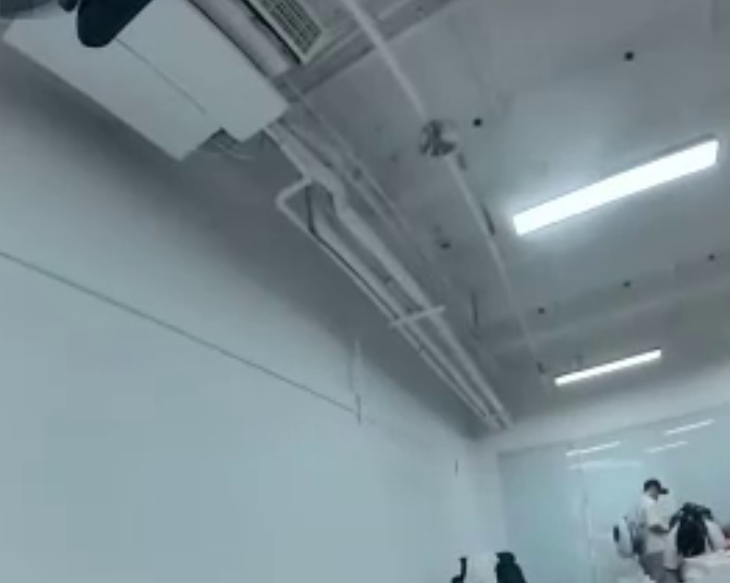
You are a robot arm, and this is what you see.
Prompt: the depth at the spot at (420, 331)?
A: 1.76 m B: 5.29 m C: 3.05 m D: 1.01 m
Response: C

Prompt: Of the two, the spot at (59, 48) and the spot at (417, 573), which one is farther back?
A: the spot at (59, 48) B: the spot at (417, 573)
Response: B

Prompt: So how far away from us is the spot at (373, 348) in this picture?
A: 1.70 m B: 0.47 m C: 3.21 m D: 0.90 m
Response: C

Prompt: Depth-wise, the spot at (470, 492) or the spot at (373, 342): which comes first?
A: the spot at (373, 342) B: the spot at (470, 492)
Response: A

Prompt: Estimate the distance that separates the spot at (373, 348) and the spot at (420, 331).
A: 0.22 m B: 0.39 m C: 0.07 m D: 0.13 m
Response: B

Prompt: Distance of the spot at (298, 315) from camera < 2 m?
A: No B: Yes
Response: A

